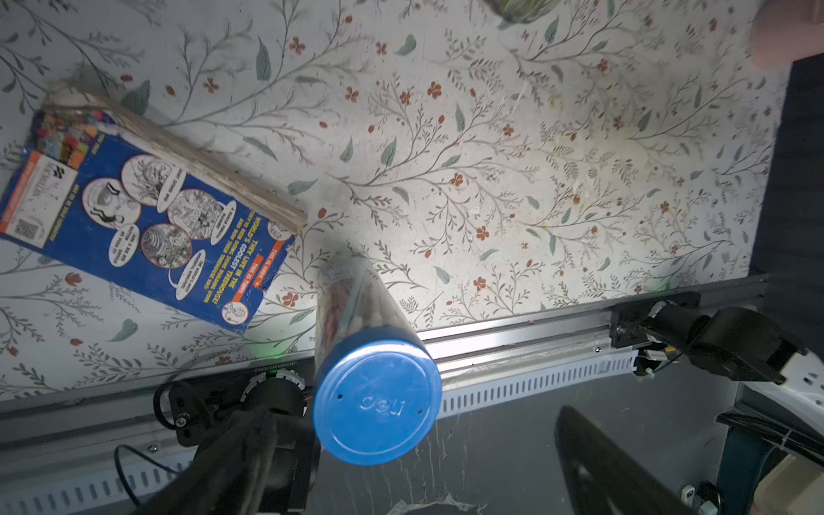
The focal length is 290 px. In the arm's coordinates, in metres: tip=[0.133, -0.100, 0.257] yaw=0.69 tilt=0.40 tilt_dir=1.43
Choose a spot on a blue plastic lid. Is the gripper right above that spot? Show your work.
Blue plastic lid: pixel (377, 401)
Spot straight below the gripper: (385, 353)
Error right in the image ~ -0.004 m
Error up in the image ~ -0.024 m
Image right, in the arm's axes = (cos(yaw), sin(yaw)) = (cos(0.69), sin(0.69)) = (0.771, 0.637)
Image up, in the arm's axes = (-sin(yaw), cos(yaw)) = (-0.637, 0.771)
Move = error right * image right + error up * image up = -0.004 * (0.771, 0.637) + (-0.024) * (-0.637, 0.771) = (0.012, -0.021) m
Target = tip + move = (0.133, -0.100) + (0.012, -0.021) = (0.145, -0.121) m
Distance to move = sqrt(0.012**2 + (-0.021)**2) = 0.024 m
Lined up (within 0.02 m)? 0.024 >= 0.02, so no
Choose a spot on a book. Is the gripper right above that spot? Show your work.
Book: pixel (147, 214)
Spot straight below the gripper: (385, 353)
Error right in the image ~ -0.164 m
Error up in the image ~ 0.054 m
Image right, in the arm's axes = (cos(yaw), sin(yaw)) = (cos(0.69), sin(0.69)) = (0.771, 0.637)
Image up, in the arm's axes = (-sin(yaw), cos(yaw)) = (-0.637, 0.771)
Move = error right * image right + error up * image up = -0.164 * (0.771, 0.637) + 0.054 * (-0.637, 0.771) = (-0.161, -0.063) m
Target = tip + move = (0.133, -0.100) + (-0.161, -0.063) = (-0.028, -0.163) m
Distance to move = sqrt((-0.161)**2 + (-0.063)**2) = 0.173 m
Lined up (within 0.02 m)? 0.173 >= 0.02, so no
